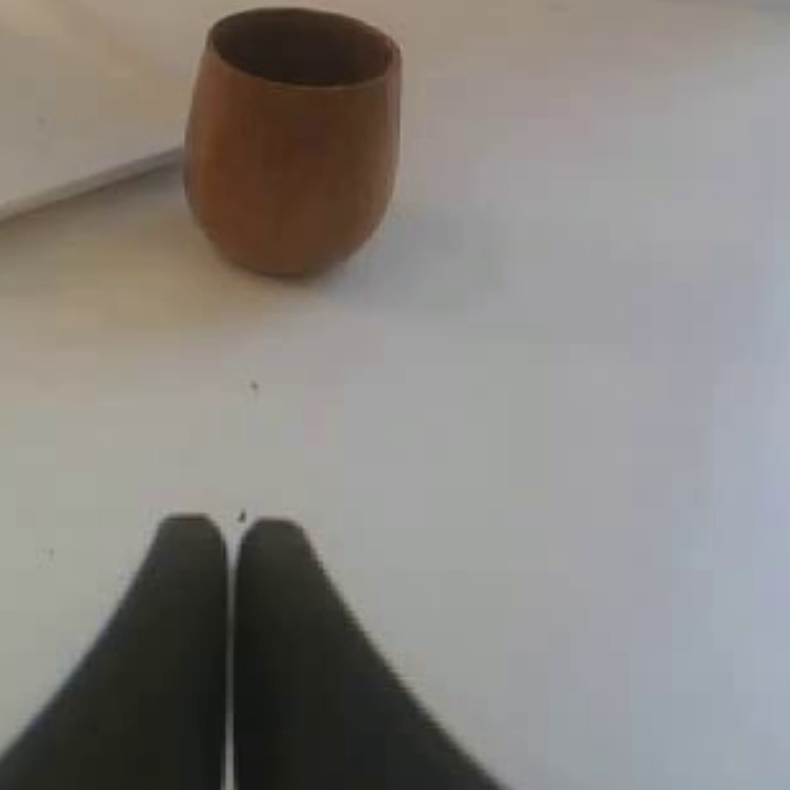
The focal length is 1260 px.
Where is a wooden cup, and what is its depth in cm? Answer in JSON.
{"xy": [291, 126], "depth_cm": 39.7}
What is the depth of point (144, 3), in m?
0.643
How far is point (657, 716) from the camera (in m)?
0.304
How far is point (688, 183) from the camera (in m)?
0.525
